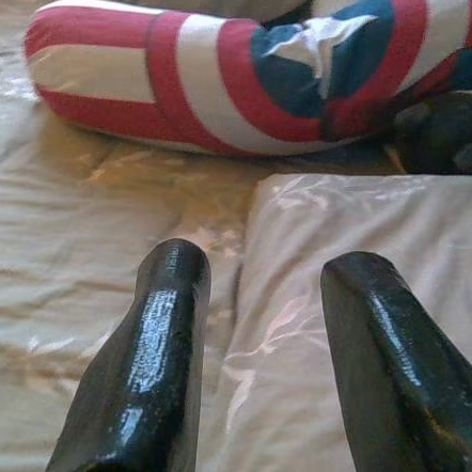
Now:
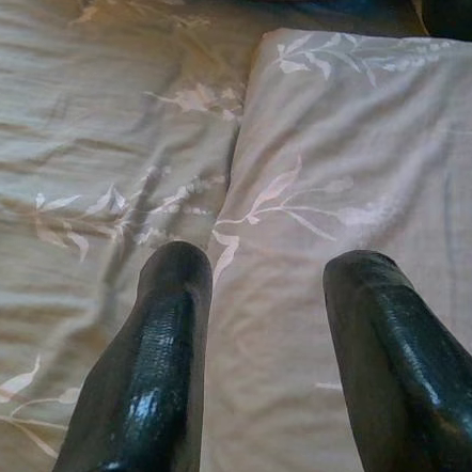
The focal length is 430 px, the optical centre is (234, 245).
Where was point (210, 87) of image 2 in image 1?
[211, 229]
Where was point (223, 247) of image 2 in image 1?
[237, 382]
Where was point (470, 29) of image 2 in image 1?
[446, 165]
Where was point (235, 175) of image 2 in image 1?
[242, 308]
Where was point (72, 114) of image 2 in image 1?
[74, 259]
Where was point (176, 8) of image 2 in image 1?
[177, 167]
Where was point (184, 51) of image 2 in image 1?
[185, 201]
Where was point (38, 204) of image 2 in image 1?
[31, 348]
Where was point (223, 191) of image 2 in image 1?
[230, 326]
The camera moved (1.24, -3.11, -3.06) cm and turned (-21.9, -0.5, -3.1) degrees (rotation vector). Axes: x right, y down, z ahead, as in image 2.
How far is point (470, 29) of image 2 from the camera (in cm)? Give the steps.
Same point in image 1: (446, 165)
Lens distortion: too large to triangulate
Estimated depth ≈ 52.6 cm
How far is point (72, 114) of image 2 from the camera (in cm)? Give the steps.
Same point in image 1: (74, 259)
Lens distortion: small
Without the rotation = (74, 259) rotated by (21.9, 0.5, 3.1) degrees = (72, 79)
Parallax in y = 79 - 114 = -35 px
Pixels from centre = 79 - 245 = -166 px
Depth = (focal length * move down - pixels from centre * move ahead) / parallax = (430 * (-3.11) - (-166) * (-3.06)) / (-35) = (-1337.3 - 507.96) / (-35) = -1845.26 / (-35) = 52.7 cm
